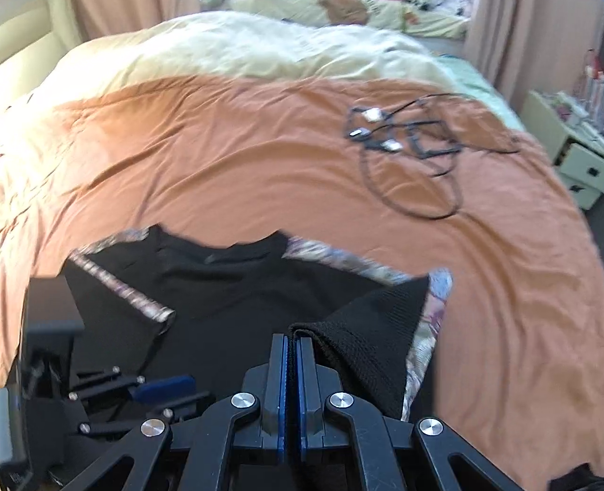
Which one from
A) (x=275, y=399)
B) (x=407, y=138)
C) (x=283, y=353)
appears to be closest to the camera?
(x=275, y=399)

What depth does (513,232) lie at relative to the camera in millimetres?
396

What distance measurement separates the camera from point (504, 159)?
519mm

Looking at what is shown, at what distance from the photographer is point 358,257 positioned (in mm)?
375

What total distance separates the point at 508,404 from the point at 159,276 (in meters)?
0.462

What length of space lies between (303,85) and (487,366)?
649 mm

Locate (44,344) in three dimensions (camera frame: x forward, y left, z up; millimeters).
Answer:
(104, 130, -47)

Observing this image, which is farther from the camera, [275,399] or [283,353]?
[283,353]

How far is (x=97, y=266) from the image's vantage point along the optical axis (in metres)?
0.371

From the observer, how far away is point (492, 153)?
0.525 meters

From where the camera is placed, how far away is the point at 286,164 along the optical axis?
0.490 meters

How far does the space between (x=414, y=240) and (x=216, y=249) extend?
0.269 metres

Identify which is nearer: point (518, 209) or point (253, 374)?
point (253, 374)

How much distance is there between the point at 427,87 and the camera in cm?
58.8

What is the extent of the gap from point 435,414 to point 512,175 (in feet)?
1.605

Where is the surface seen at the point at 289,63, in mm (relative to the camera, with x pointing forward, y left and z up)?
(683, 27, 476)

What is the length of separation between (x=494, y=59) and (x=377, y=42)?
1.977 ft

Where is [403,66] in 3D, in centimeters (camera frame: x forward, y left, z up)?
(63.4, -25.9, 45.7)

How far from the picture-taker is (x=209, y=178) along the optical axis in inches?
18.90

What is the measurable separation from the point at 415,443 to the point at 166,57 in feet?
2.972

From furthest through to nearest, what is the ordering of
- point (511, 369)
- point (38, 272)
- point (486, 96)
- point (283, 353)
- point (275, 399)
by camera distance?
point (486, 96) → point (38, 272) → point (511, 369) → point (283, 353) → point (275, 399)

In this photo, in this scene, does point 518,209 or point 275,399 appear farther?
point 518,209

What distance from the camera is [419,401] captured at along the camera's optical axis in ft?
0.846
